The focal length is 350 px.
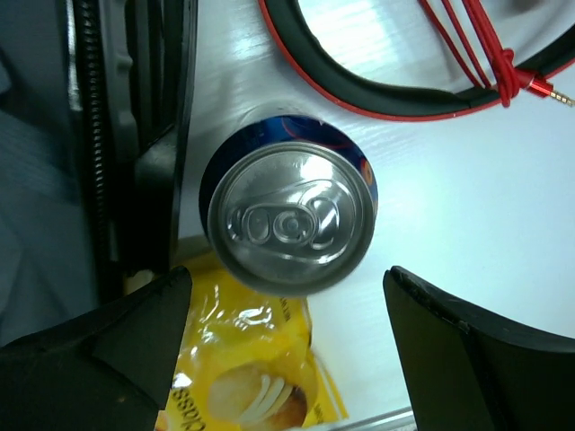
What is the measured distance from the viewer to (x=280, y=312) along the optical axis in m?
0.220

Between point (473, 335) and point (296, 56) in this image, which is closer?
point (473, 335)

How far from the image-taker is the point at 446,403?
9.2cm

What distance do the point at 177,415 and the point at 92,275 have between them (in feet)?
0.475

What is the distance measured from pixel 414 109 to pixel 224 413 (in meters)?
0.214

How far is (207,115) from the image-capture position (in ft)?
0.670

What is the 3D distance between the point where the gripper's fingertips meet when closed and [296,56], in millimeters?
101

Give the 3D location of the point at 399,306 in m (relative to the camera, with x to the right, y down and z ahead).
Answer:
(0.039, 0.033, 0.129)

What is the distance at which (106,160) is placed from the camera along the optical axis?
4.03 inches

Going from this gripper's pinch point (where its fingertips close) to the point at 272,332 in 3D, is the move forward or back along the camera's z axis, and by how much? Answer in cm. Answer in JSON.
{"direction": "forward", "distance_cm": 7.2}

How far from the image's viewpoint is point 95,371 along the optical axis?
0.076 metres

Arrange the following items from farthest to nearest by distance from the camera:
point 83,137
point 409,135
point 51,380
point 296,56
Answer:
point 409,135 > point 296,56 > point 83,137 > point 51,380

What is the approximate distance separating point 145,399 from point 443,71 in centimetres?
21.8

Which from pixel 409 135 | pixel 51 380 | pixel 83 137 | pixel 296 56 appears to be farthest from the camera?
pixel 409 135

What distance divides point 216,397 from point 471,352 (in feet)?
0.606

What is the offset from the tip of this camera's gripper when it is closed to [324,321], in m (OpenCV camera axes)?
(0.026, 0.053, 0.112)

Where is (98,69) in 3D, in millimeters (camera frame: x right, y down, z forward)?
(-51, -39, 92)

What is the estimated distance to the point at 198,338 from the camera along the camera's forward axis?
0.683 ft

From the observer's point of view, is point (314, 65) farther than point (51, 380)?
Yes

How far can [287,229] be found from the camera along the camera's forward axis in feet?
0.369

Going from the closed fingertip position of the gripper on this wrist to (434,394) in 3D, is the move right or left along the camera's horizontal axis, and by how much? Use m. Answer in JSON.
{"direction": "right", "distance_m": 0.042}

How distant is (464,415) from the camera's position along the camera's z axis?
0.082 metres

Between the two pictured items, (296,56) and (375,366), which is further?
(375,366)

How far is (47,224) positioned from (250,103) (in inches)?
4.82

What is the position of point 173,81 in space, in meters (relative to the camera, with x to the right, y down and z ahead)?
(-0.038, -0.044, 0.114)

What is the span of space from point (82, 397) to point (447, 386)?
0.086 m

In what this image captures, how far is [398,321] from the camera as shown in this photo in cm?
13.1
